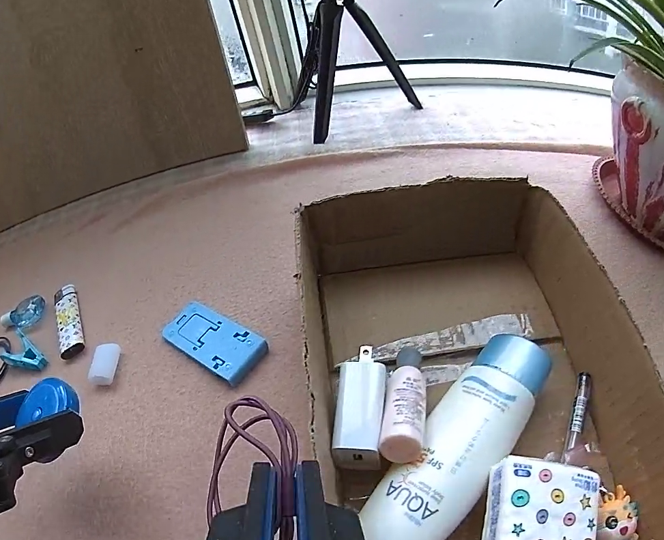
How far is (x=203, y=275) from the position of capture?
1.022 feet

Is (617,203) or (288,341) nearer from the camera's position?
(288,341)

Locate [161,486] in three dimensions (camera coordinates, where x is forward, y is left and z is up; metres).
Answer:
(0.198, 0.096, -0.119)

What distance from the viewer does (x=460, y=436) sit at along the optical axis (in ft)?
0.562

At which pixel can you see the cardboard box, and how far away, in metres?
(306,302), 0.206 metres

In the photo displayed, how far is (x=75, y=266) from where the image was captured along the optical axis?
0.351m

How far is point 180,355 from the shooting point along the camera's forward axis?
261 mm

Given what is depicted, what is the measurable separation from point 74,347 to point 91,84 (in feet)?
0.954

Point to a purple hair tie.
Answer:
(251,432)

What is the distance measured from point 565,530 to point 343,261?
8.23 inches

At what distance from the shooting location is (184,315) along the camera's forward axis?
0.279m

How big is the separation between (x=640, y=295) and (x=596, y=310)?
0.103 m

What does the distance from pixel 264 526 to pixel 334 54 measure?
16.53 inches

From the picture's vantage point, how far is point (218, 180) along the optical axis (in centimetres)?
39.6

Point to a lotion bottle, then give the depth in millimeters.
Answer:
(459,437), 171 millimeters

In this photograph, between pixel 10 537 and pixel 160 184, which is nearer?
pixel 10 537

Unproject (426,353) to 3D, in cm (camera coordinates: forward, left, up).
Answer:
(23.6, -5.5, -4.7)

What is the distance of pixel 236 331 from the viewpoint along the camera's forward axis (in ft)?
0.856

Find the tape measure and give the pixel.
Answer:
[48,401]

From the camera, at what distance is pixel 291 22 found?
1.495 feet

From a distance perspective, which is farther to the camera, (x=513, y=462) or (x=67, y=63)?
(x=67, y=63)
